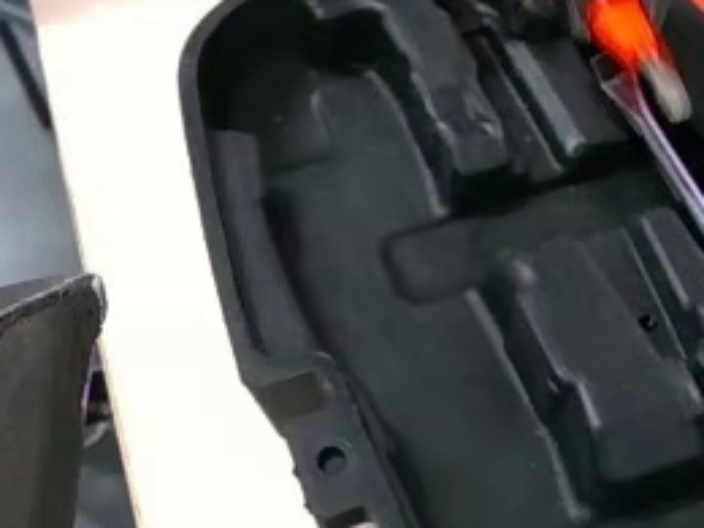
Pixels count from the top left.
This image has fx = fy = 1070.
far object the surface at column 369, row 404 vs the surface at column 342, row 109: the surface at column 342, row 109
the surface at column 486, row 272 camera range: 23.0 cm
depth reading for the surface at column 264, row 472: 20.9 cm
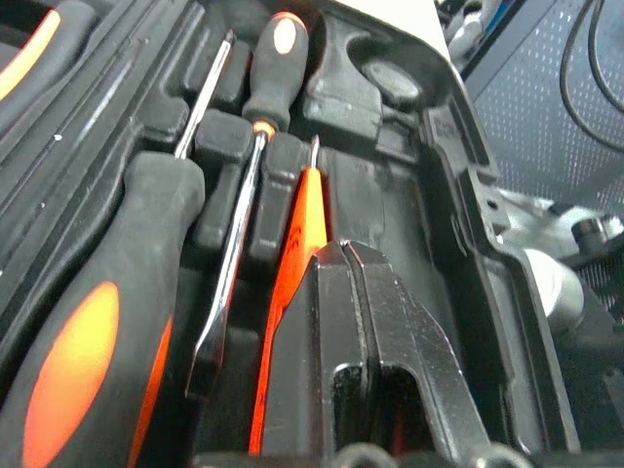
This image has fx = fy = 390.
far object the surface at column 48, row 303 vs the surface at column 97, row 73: the surface at column 97, row 73
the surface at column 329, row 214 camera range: 12.4 cm
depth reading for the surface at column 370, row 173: 14.0 cm
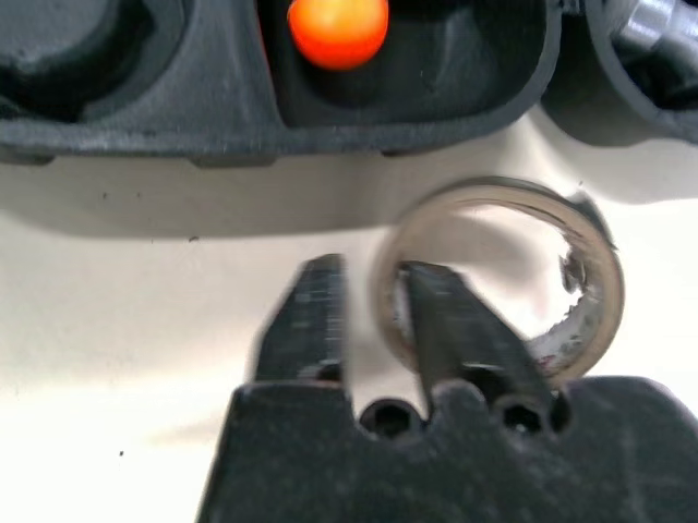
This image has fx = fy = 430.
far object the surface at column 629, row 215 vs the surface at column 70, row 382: the surface at column 629, row 215
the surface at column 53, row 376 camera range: 9.8 cm
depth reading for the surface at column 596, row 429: 5.5 cm
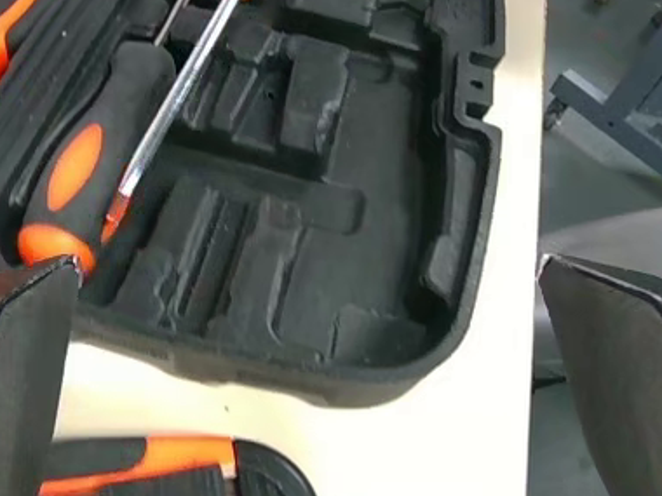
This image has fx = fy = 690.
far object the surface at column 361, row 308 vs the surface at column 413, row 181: the surface at column 413, row 181
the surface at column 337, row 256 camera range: 22.0 cm
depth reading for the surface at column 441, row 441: 19.8 cm
